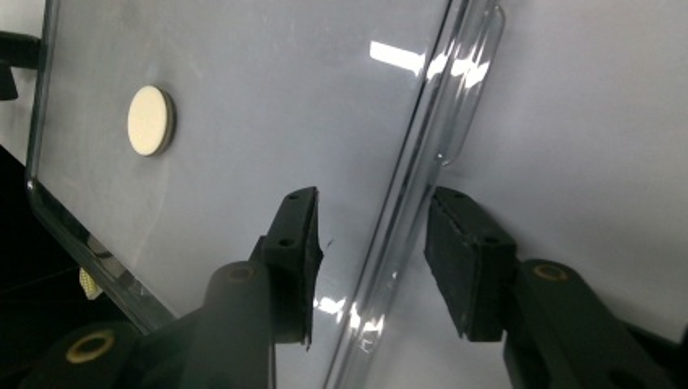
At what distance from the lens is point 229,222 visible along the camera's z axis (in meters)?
0.154

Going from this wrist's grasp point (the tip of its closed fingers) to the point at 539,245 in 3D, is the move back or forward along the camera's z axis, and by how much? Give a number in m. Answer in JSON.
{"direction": "back", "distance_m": 0.021}

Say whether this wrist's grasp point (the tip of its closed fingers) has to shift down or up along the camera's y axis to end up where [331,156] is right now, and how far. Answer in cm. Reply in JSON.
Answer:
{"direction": "up", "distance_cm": 2.0}

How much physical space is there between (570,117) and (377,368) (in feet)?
0.308

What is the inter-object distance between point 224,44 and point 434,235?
126 millimetres

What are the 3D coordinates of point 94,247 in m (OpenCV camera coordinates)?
(-0.155, 0.034, 0.218)

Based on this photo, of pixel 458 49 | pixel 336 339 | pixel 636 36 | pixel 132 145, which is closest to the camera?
pixel 636 36

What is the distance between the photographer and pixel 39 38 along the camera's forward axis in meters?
0.255

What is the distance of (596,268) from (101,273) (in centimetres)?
24.6

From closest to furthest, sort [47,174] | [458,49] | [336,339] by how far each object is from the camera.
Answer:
[458,49] → [336,339] → [47,174]

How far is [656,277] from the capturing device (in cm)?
8.0

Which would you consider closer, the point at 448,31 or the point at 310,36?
the point at 448,31

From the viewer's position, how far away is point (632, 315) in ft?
0.269

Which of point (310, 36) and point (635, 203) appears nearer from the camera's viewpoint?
point (635, 203)

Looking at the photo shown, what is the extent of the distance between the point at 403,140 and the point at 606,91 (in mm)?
53

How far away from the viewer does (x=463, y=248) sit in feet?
0.231

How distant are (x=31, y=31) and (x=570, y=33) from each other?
0.350 metres

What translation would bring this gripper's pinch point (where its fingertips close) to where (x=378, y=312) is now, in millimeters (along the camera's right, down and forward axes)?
(3, 33, 4)

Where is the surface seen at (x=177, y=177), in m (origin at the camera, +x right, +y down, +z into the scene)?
(-0.081, -0.008, 0.173)

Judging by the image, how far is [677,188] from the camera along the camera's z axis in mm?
78

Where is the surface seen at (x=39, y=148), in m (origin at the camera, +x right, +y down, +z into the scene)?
(-0.225, -0.034, 0.260)

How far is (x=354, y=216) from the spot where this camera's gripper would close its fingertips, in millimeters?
10

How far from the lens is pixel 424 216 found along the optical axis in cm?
10.8

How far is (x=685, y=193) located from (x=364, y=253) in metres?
0.083

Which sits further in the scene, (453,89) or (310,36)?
(310,36)

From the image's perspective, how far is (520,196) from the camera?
0.094 m

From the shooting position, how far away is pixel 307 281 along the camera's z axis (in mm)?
74
